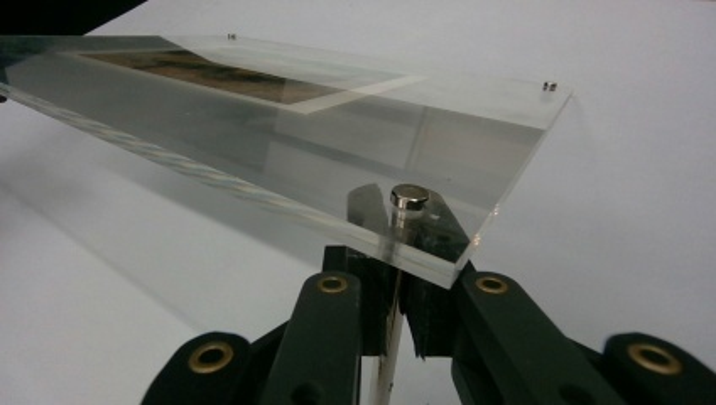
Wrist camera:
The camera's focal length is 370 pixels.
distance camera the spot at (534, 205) 8 inches.
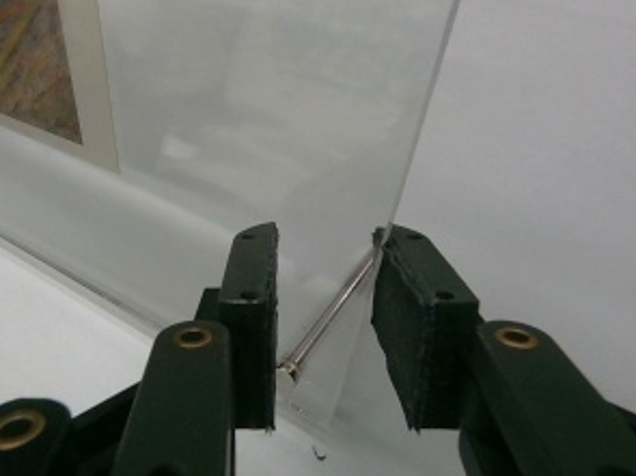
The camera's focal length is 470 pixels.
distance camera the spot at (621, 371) 6 inches.
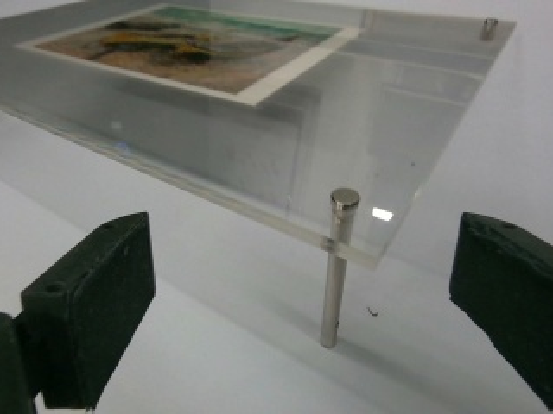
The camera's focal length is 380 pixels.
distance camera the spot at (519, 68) 9 inches.
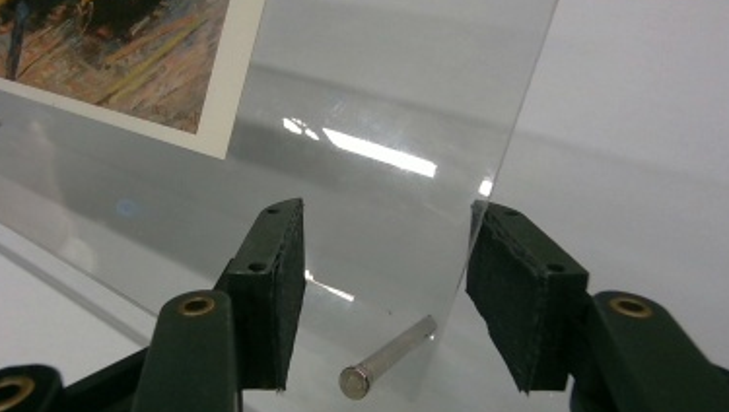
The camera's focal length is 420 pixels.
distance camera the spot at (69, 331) 7 inches.
